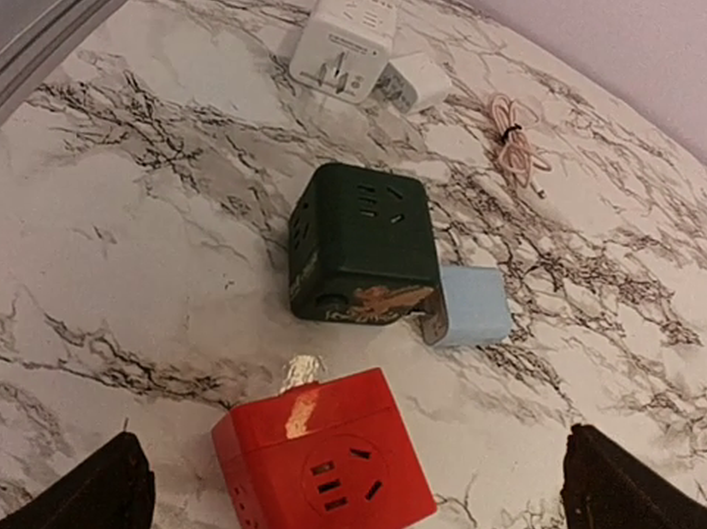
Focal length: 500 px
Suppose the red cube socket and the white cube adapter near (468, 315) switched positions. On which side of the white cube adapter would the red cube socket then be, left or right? right
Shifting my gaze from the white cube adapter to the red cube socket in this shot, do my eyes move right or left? left
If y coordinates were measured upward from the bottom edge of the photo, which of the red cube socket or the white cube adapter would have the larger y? the white cube adapter
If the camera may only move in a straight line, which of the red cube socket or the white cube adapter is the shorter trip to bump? the red cube socket
